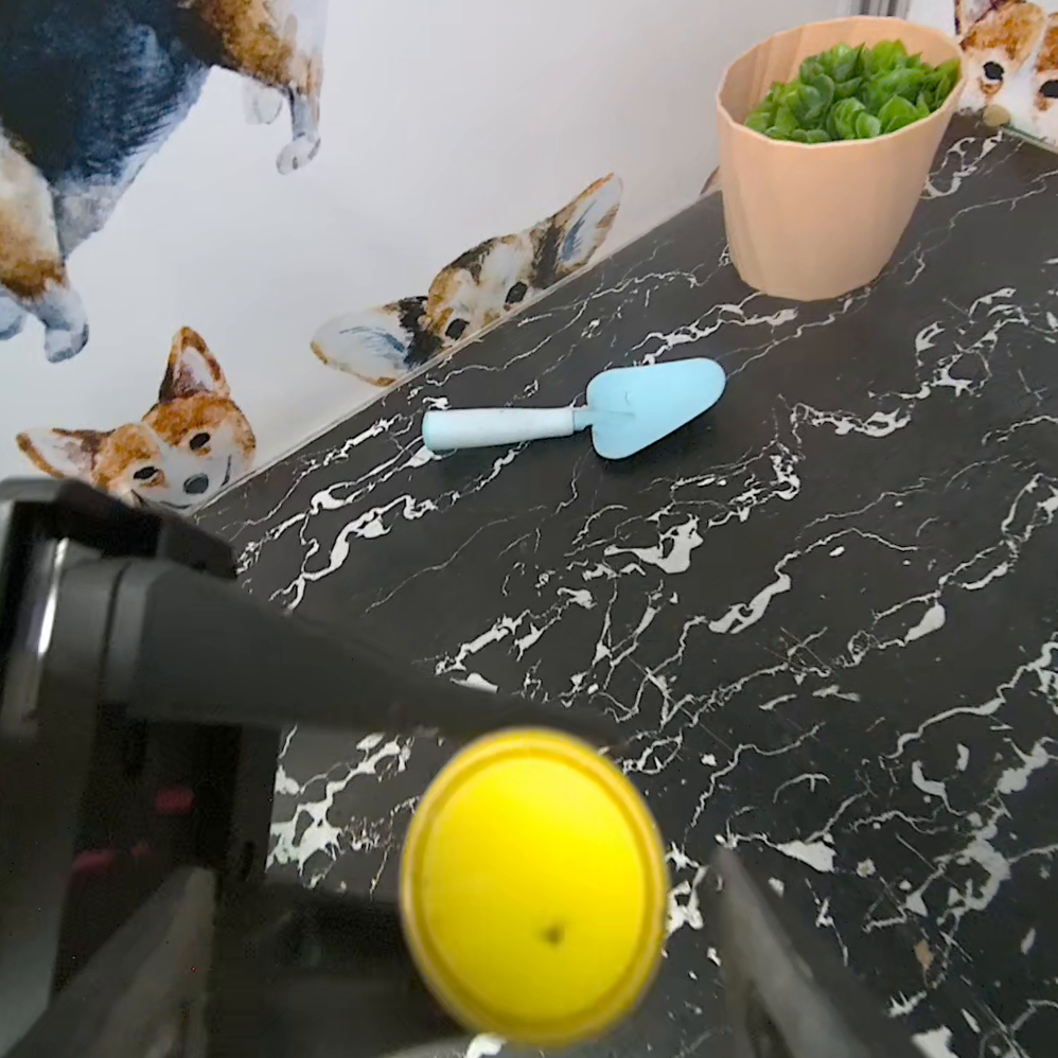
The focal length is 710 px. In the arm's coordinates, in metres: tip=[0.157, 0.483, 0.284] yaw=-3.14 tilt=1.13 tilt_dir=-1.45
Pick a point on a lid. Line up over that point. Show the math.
Lid: pixel (534, 884)
Going straight down, the gripper lands at: (471, 905)
Error right in the image ≈ 0.010 m
Error up in the image ≈ 0.000 m
Image right, in the arm's axes = (cos(yaw), sin(yaw)) = (cos(-3.14), sin(-3.14)) = (-1.000, -0.002)
Image up, in the arm's axes = (-sin(yaw), cos(yaw)) = (0.002, -1.000)
Move = error right × image right + error up × image up = 0.010 × (-1.000, -0.002) + 0.000 × (0.002, -1.000) = (-0.010, 0.000) m
Target = tip + move = (0.157, 0.483) + (-0.010, 0.000) = (0.147, 0.483) m
Distance to move = √((-0.010)² + 0.000²) = 0.010 m
Lined up already (within 0.02 m)? 0.010 < 0.02, so yes
